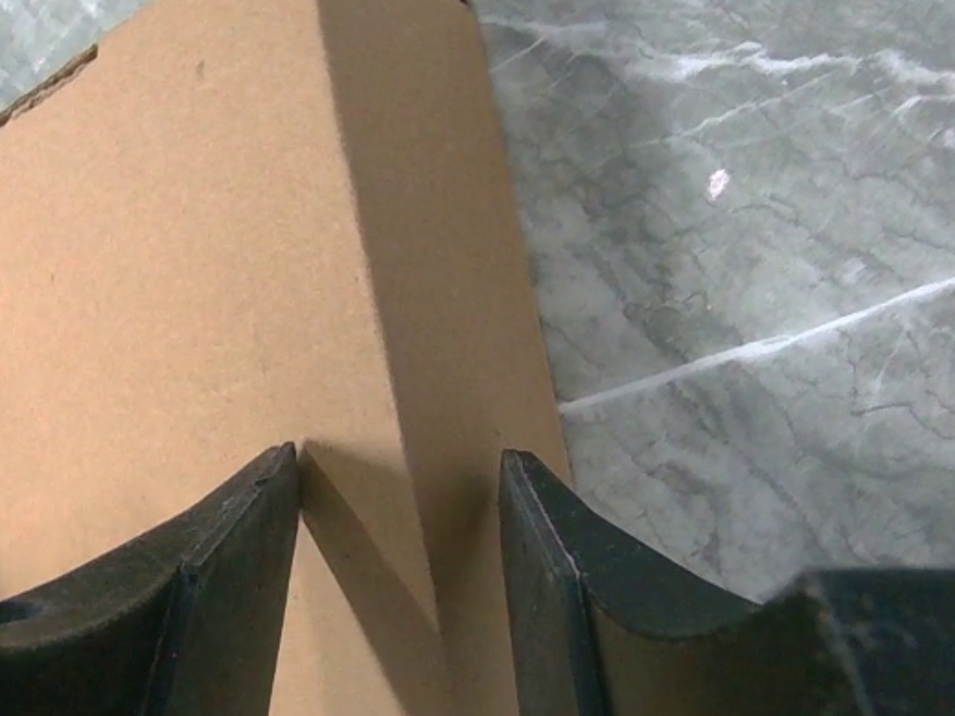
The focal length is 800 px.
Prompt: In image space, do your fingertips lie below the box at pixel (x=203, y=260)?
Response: Yes.

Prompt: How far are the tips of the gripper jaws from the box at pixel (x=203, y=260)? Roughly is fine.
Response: 5 cm.

